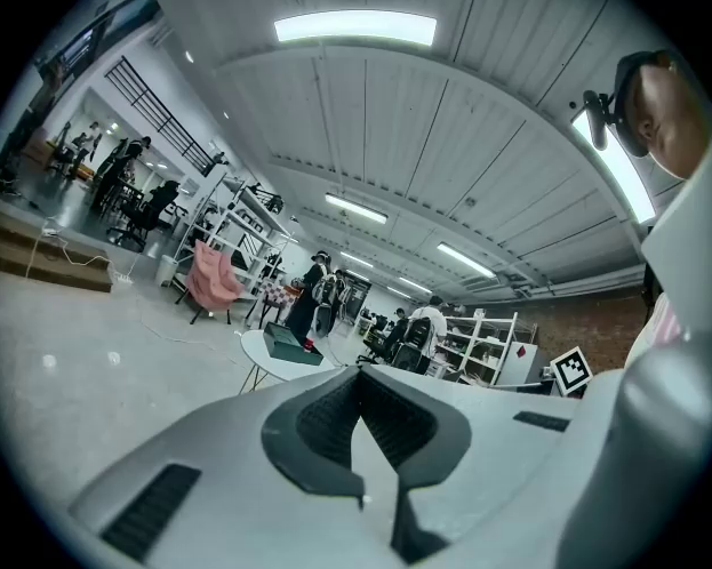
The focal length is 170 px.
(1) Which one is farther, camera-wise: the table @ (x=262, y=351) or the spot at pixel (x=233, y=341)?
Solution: The spot at pixel (x=233, y=341).
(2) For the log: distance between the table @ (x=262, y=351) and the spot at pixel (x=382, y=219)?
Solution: 2.75 m.
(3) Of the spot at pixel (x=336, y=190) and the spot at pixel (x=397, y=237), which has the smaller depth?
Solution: The spot at pixel (x=336, y=190).
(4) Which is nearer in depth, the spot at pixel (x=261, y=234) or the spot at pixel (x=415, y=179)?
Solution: The spot at pixel (x=415, y=179).
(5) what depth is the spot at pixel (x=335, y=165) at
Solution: 2.46 m.
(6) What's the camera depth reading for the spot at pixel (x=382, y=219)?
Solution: 2.87 m.
